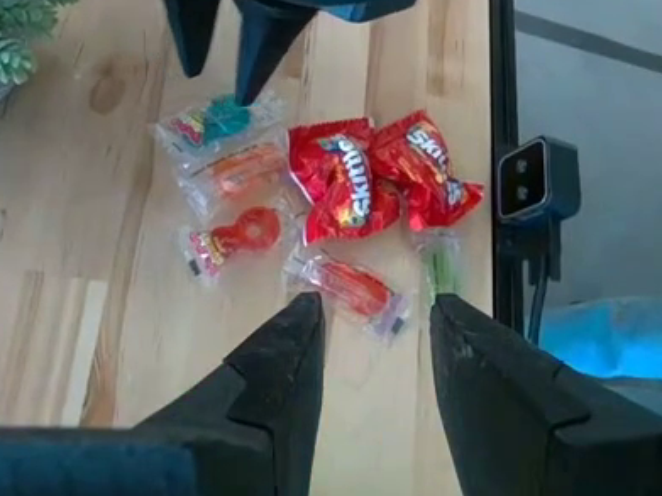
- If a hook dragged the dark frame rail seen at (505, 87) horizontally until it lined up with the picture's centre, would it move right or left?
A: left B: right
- A
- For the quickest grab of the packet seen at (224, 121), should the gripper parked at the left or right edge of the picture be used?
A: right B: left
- B
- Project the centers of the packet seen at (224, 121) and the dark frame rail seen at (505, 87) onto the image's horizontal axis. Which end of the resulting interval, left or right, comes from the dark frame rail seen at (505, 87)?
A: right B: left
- A
